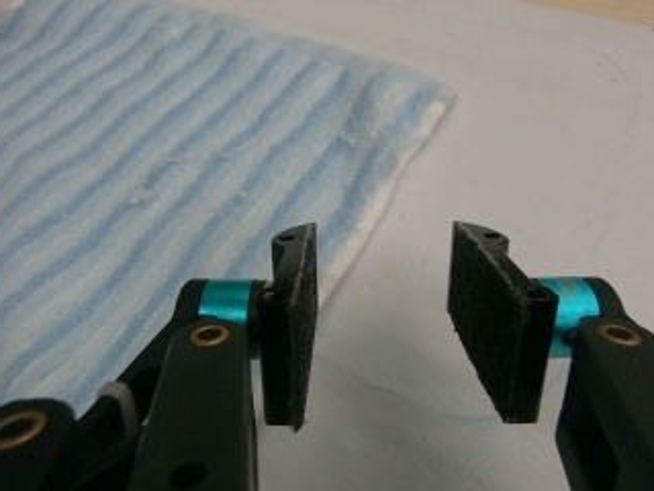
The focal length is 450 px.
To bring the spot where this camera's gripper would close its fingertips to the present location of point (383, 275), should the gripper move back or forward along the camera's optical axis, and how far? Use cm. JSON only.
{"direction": "forward", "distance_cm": 3.0}

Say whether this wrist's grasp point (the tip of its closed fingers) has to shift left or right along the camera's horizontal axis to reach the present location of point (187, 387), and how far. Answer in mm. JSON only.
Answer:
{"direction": "left", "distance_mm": 30}

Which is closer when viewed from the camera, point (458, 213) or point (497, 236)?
point (497, 236)

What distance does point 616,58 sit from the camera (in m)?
0.19

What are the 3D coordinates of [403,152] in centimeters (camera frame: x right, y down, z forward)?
(3.0, -3.6, 17.0)

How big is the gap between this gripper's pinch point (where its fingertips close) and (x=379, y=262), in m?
0.03

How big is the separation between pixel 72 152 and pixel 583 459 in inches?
7.94

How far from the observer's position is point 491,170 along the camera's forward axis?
160 mm

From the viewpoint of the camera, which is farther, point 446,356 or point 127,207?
point 127,207

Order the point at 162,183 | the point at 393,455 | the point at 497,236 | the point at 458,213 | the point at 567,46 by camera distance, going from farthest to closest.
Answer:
the point at 567,46
the point at 162,183
the point at 458,213
the point at 393,455
the point at 497,236

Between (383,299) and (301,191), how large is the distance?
5.3 centimetres

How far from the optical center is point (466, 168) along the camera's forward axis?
0.531ft

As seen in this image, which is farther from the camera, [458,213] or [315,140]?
[315,140]

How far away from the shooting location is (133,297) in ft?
0.48

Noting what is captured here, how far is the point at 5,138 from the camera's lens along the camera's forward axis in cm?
19.7

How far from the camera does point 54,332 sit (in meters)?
0.14

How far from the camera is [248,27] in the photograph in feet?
0.74

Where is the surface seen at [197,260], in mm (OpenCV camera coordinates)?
(-44, 5, 151)

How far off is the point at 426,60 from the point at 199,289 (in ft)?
0.53

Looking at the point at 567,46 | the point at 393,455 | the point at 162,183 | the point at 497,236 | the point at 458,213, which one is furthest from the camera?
the point at 567,46

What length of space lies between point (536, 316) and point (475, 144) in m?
0.12

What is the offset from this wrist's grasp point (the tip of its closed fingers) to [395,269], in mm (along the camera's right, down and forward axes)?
(10, 1, 30)

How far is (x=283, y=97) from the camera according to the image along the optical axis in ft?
0.64

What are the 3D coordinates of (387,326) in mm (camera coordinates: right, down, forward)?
(18, 24, 132)

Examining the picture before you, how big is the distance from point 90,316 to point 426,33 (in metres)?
0.19

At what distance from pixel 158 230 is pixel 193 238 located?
1.4cm

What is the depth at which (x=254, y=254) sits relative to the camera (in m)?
0.15
